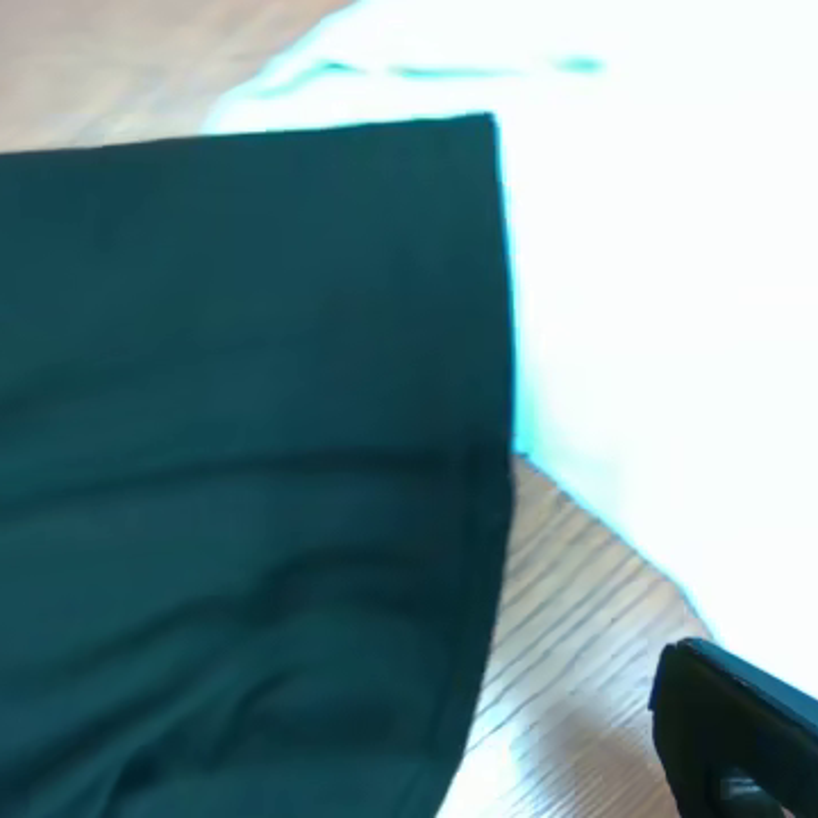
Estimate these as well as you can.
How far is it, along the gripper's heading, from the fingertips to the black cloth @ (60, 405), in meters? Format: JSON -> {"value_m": 0.253}
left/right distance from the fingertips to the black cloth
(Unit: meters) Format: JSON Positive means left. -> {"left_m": 0.125}
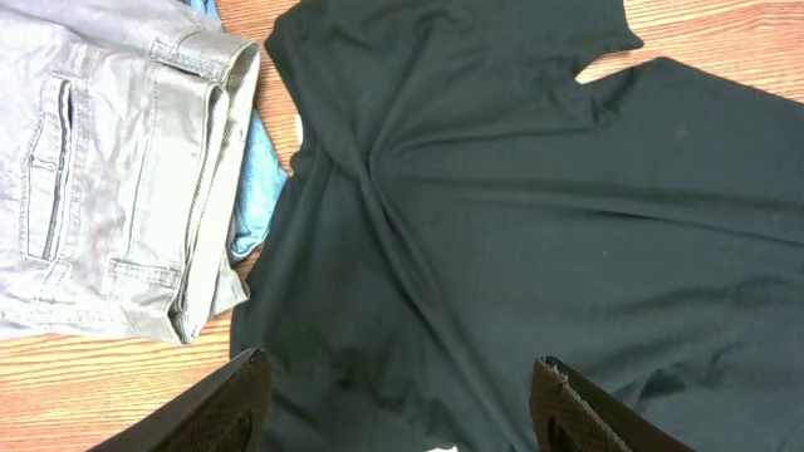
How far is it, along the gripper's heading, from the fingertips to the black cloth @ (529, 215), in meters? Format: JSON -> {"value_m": 0.260}
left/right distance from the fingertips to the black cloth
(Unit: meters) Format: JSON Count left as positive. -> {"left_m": -0.112}
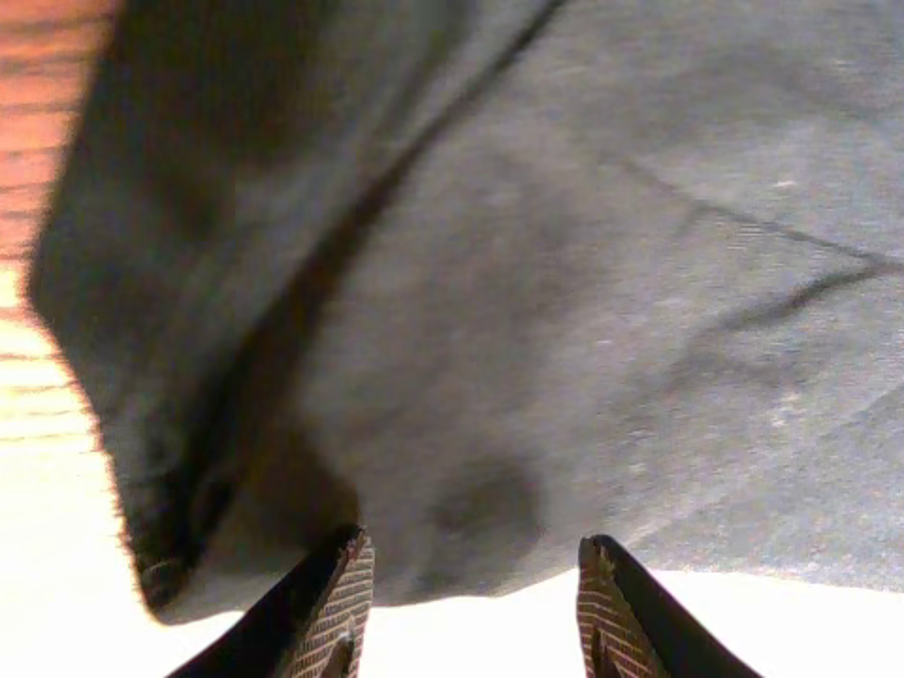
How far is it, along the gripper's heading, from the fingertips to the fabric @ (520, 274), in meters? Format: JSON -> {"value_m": 0.027}
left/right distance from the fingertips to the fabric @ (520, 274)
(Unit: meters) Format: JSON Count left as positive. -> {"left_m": -0.008}
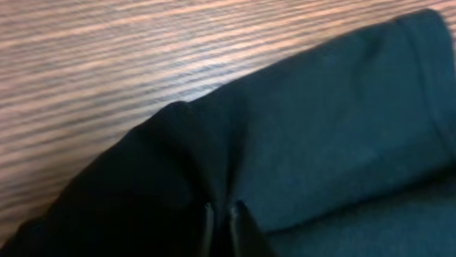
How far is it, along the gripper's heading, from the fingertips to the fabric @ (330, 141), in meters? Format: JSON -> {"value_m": 0.025}
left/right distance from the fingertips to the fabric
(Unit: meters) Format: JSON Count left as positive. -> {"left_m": -0.042}
